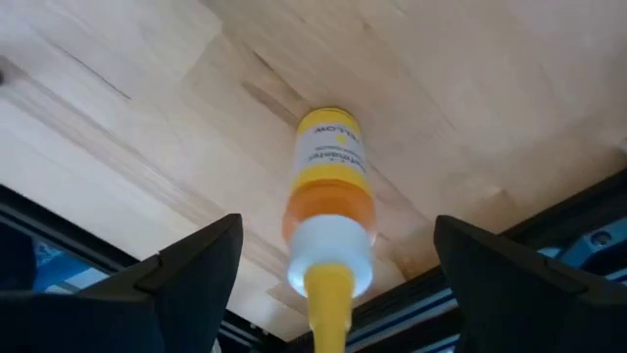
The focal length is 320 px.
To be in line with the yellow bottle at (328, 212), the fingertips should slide 0.5cm left.
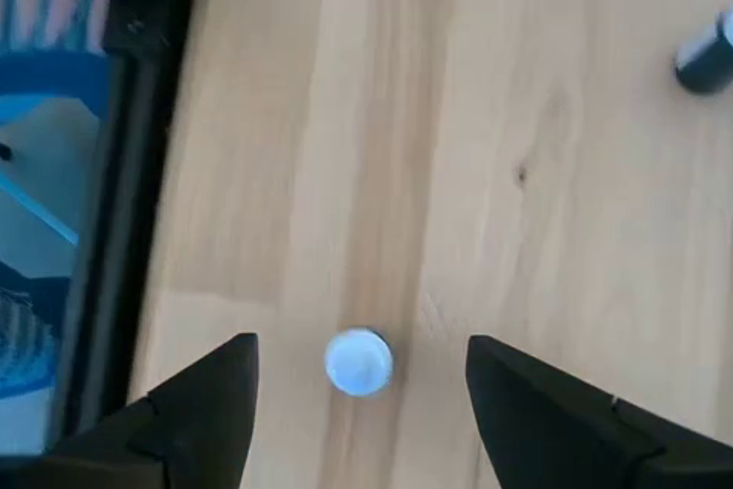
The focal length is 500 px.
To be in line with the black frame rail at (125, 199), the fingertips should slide 8.1cm left.
